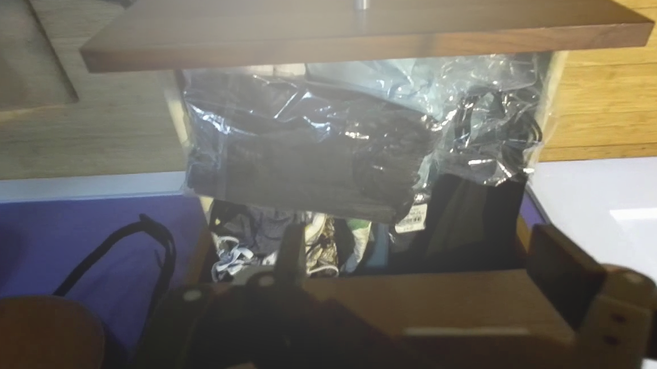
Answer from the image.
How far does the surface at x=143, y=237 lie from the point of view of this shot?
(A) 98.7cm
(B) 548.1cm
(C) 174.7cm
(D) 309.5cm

A

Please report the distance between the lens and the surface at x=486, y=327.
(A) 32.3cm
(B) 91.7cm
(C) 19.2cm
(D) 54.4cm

A

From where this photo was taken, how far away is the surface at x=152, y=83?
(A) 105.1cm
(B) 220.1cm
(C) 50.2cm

A

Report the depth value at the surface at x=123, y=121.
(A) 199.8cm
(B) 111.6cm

B

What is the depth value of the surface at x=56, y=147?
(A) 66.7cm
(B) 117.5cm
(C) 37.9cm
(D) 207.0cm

B

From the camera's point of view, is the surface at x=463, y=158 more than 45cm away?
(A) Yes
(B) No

B

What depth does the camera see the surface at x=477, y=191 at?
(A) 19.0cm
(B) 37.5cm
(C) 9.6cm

B

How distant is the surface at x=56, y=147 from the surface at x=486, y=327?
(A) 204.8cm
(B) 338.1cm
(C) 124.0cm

C

